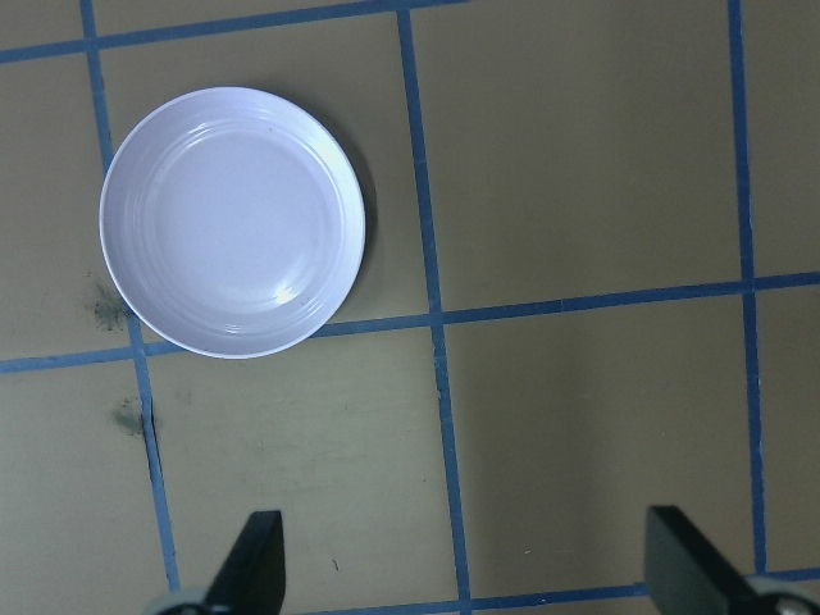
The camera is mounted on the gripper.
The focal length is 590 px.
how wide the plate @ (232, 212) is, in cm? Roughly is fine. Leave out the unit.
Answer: 20
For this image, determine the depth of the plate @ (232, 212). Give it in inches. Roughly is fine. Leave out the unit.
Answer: 18
